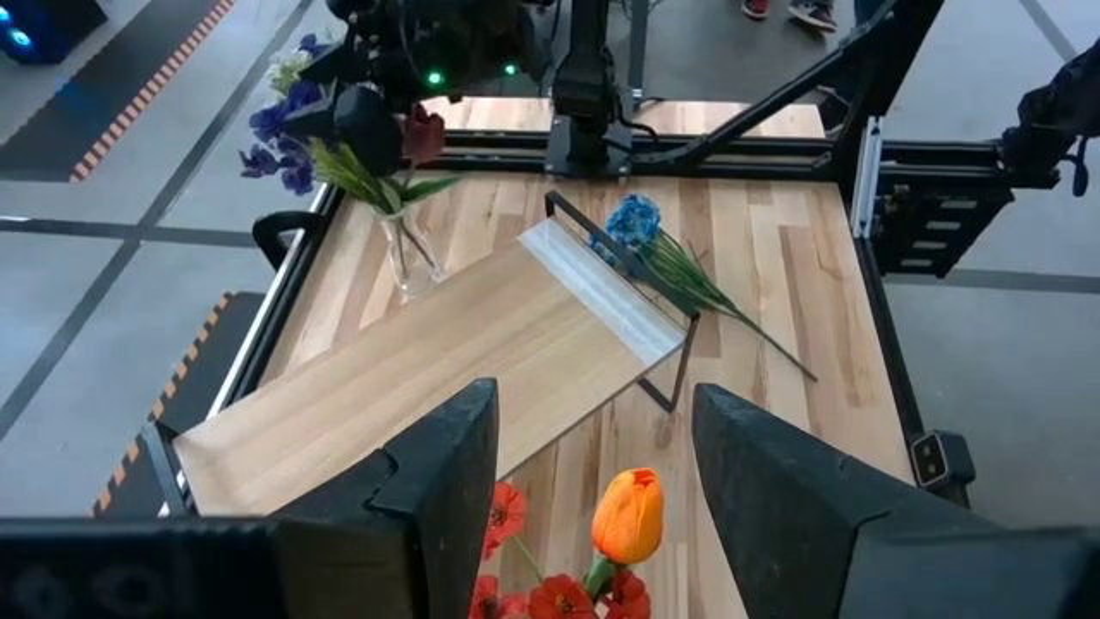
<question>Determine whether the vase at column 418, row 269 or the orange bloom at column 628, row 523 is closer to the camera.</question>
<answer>orange bloom</answer>
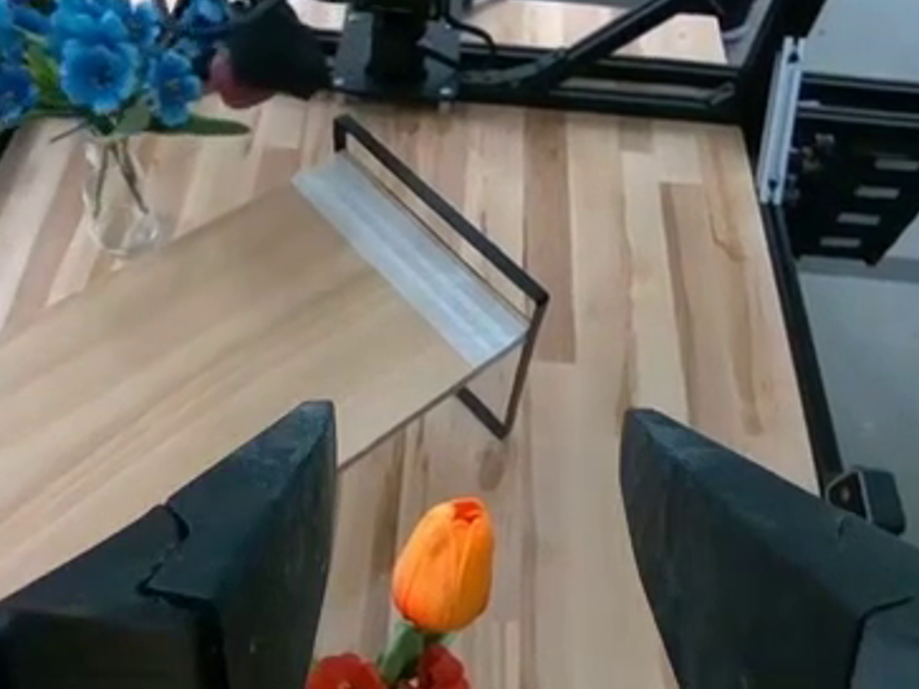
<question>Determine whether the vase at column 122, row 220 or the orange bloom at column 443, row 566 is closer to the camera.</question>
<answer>orange bloom</answer>
